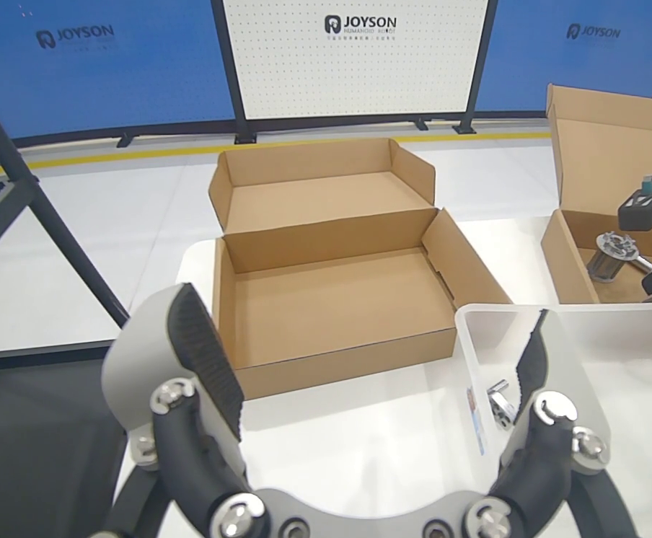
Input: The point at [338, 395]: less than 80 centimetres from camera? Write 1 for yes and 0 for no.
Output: 1
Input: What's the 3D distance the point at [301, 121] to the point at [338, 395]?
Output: approximately 2022 millimetres
